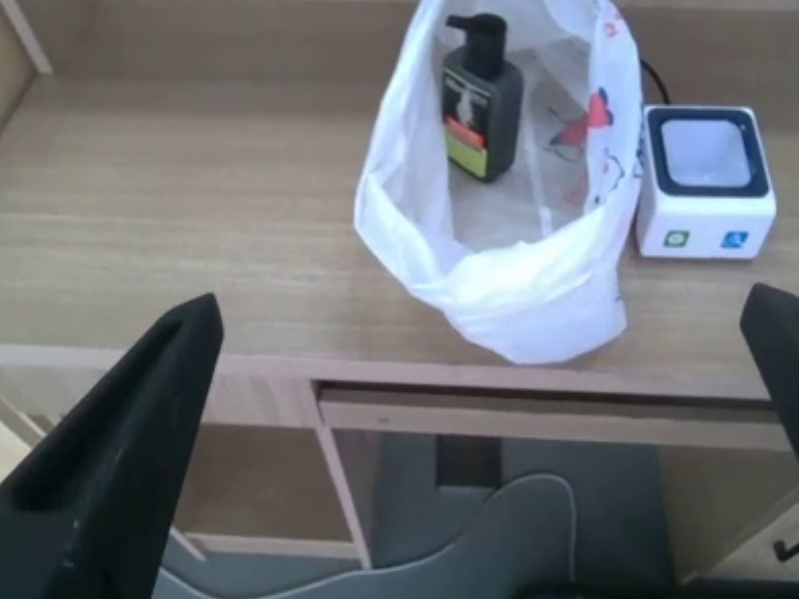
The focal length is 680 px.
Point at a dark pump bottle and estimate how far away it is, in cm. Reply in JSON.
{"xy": [483, 80], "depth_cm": 52.5}
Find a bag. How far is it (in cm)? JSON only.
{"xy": [542, 295], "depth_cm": 43.4}
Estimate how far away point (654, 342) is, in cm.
50.7
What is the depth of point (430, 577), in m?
1.105
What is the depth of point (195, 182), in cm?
60.3
